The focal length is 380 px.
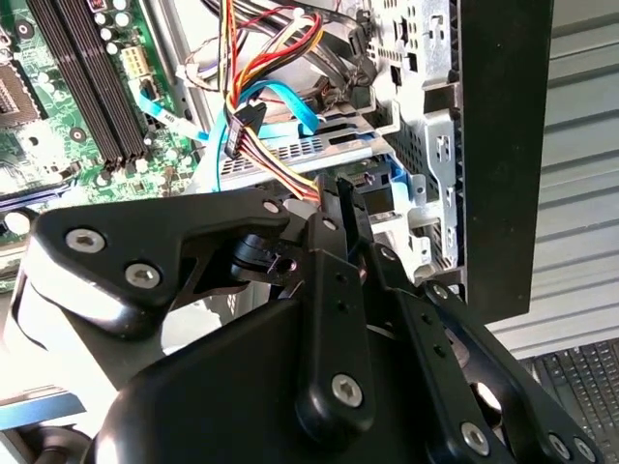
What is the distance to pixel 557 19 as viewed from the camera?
11.95 inches

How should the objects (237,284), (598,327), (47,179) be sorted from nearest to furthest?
(237,284) < (47,179) < (598,327)

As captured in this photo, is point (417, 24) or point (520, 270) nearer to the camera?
point (417, 24)

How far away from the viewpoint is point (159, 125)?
0.959 ft

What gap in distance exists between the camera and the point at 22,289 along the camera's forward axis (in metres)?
0.073

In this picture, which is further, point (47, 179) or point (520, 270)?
point (47, 179)

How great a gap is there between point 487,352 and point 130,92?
0.292 meters

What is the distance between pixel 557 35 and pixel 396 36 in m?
0.191

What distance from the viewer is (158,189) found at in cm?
32.3

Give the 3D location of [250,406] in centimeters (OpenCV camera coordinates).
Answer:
(-0.9, 2.9, 6.2)

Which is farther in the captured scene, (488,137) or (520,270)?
(520,270)

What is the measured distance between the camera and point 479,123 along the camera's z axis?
0.510ft

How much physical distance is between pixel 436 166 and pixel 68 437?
0.568 m

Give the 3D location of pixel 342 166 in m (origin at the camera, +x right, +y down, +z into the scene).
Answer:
(0.017, -0.032, 0.191)

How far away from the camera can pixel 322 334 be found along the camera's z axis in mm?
74

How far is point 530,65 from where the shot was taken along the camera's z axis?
146 millimetres

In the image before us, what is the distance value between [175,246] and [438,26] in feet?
0.414

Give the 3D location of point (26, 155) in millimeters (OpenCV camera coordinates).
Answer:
(-225, -60, 302)

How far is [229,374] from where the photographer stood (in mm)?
65

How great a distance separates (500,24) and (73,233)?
0.503 ft

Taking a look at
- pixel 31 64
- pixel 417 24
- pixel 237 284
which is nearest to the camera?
pixel 237 284

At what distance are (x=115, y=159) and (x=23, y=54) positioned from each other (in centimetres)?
9.0

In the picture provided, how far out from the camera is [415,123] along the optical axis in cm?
19.4
